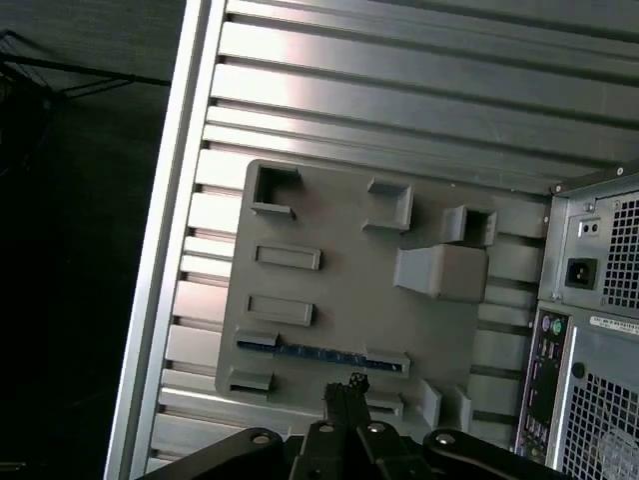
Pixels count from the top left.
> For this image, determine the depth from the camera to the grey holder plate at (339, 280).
It's 34.5 cm away.
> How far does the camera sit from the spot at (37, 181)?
120.0 cm from the camera.
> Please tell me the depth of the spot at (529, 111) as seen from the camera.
Roughly 35.9 cm from the viewpoint.
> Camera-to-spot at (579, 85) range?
35.5 cm or so.
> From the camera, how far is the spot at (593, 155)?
It's roughly 35.3 cm from the lens.
